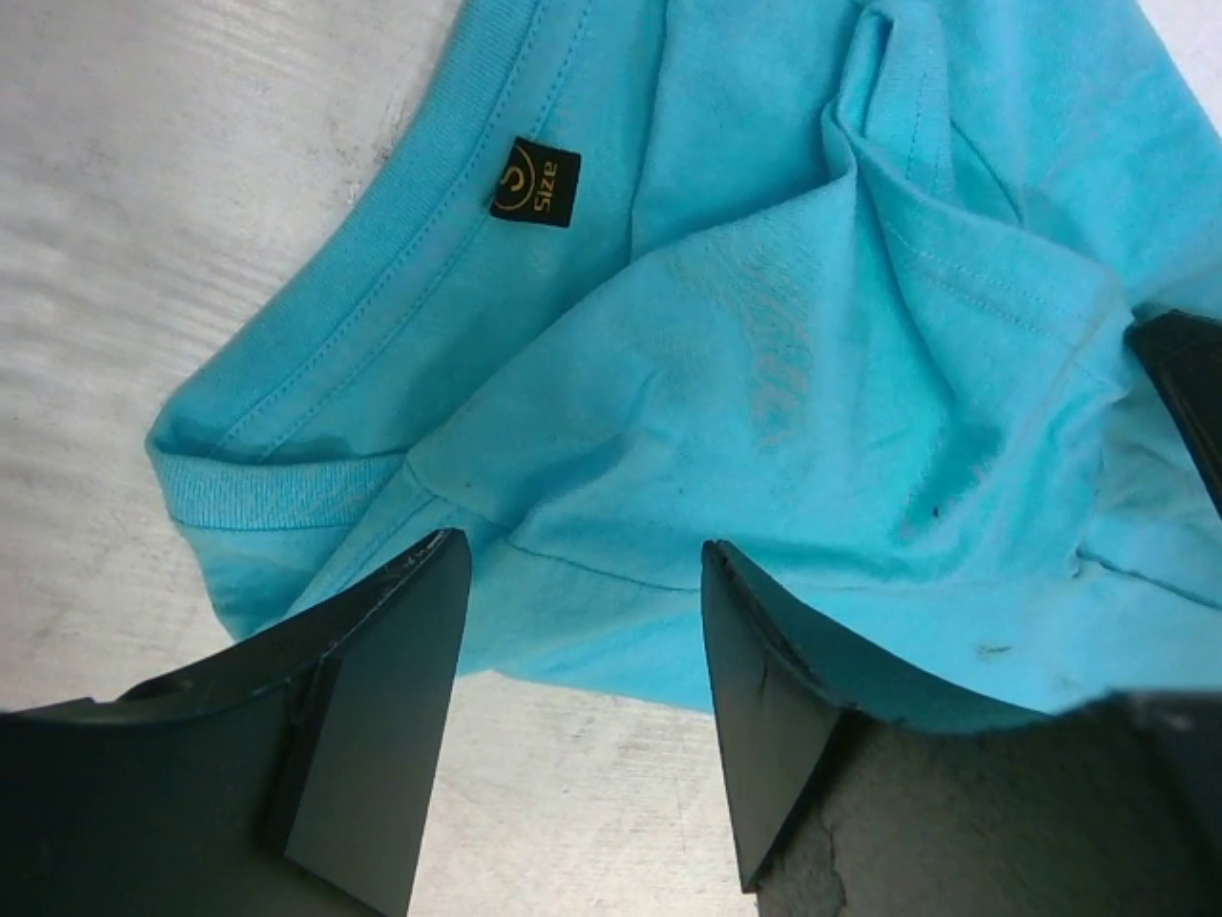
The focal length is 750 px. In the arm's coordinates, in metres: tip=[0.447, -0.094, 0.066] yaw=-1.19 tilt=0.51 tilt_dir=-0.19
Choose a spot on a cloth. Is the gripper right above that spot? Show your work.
Cloth: at (816, 335)
Where the gripper would land: (544, 471)
Offset right in the picture ≈ 0.065 m
Offset up in the picture ≈ 0.031 m
Picture right, in the arm's axes = (cos(yaw), sin(yaw)) = (cos(-1.19), sin(-1.19)) = (0.372, -0.928)
Picture up, in the arm's axes = (-sin(yaw), cos(yaw)) = (0.928, 0.372)
Move = offset right × picture right + offset up × picture up = 0.065 × (0.372, -0.928) + 0.031 × (0.928, 0.372) = (0.053, -0.049) m
Goal = tip + move = (0.447, -0.094) + (0.053, -0.049) = (0.500, -0.143) m
Length of the move = √(0.053² + (-0.049)²) = 0.072 m
Lined up (within 0.02 m)? 0.072 ≥ 0.02, so no
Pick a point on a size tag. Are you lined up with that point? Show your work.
Size tag: at (537, 191)
Where the gripper would land: (544, 471)
Offset right in the picture ≈ 0.002 m
Offset up in the picture ≈ 0.064 m
Picture right, in the arm's axes = (cos(yaw), sin(yaw)) = (cos(-1.19), sin(-1.19)) = (0.372, -0.928)
Picture up, in the arm's axes = (-sin(yaw), cos(yaw)) = (0.928, 0.372)
Move = offset right × picture right + offset up × picture up = 0.002 × (0.372, -0.928) + 0.064 × (0.928, 0.372) = (0.060, 0.022) m
Goal = tip + move = (0.447, -0.094) + (0.060, 0.022) = (0.507, -0.072) m
Length of the move = √(0.060² + 0.022²) = 0.064 m
Lined up (within 0.02 m)? 0.064 ≥ 0.02, so no
